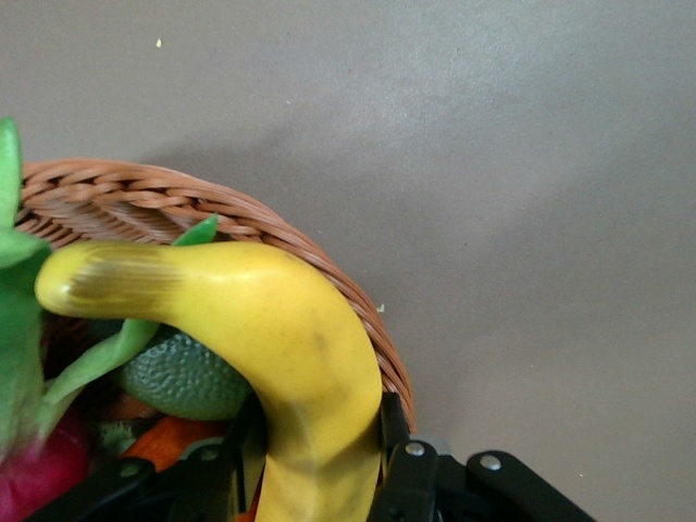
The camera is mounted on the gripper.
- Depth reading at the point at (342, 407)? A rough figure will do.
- roughly 0.12 metres
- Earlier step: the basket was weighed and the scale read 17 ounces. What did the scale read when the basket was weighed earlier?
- 17 ounces
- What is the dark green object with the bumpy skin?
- An avocado
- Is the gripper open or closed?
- Partly open, with its jaws around an object
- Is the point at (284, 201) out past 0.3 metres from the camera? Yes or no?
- no
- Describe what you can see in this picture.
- A robot gripper is around a yellow banana above a brown wicker basket of fruit and vegetables on a plain grey-brown surface.
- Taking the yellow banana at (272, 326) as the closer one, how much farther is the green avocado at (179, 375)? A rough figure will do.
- roughly 0.03 metres
